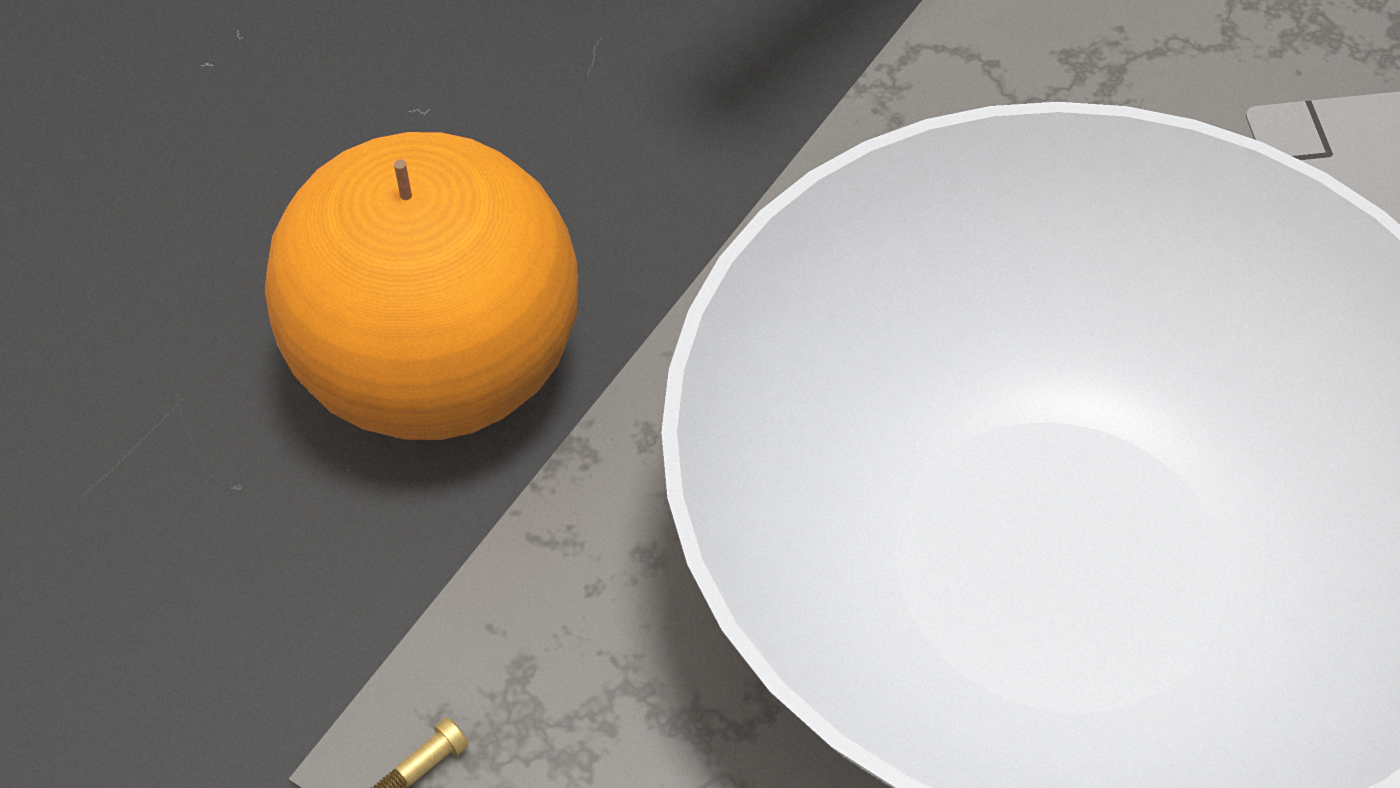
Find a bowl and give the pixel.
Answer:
(1057, 456)

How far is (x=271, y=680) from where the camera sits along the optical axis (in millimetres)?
418

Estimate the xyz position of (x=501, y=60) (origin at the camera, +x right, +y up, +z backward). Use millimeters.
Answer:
(-52, 88, -517)

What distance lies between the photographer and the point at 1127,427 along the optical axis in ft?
1.466

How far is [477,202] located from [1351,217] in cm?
18.6

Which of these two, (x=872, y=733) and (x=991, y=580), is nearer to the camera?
(x=872, y=733)

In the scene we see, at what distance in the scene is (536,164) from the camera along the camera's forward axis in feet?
1.633

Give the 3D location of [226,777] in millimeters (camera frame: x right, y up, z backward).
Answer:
(-98, -79, -406)

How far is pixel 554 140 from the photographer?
502 millimetres

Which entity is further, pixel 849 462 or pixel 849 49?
pixel 849 49

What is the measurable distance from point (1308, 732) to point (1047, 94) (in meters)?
0.191

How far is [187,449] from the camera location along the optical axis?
450 millimetres

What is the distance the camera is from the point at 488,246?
40.9 cm

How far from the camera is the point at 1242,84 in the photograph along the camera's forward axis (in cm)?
51.1

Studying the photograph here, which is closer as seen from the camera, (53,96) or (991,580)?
(991,580)

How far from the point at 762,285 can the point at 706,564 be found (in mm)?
74

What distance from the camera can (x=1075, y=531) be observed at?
0.432 m

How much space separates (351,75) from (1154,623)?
24.9cm
